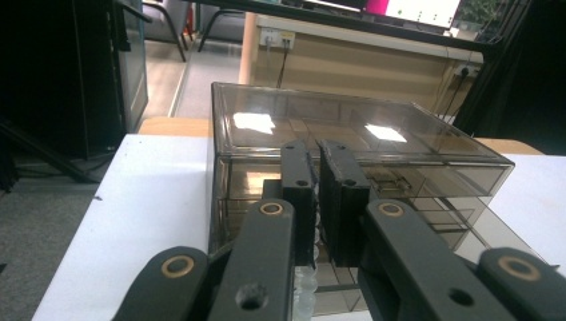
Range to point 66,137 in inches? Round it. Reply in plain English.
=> Around 45 in.
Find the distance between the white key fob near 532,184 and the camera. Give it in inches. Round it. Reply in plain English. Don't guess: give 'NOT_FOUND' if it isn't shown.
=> NOT_FOUND
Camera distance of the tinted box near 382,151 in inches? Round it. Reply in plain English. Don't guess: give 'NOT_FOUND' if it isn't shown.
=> It's roughly 8 in from the lens.
